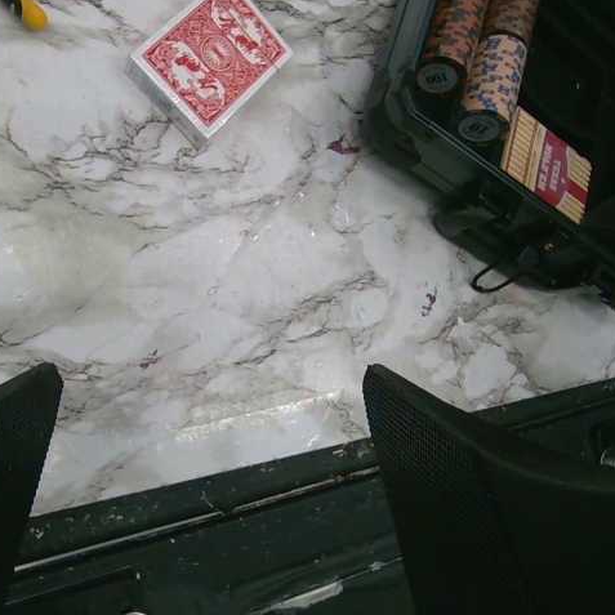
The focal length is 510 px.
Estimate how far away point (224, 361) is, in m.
0.322
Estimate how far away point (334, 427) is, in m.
0.350
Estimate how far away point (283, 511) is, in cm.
33.5
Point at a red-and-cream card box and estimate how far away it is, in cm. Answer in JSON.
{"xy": [217, 53], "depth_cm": 30.7}
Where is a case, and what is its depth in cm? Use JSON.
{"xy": [583, 76], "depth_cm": 44.9}
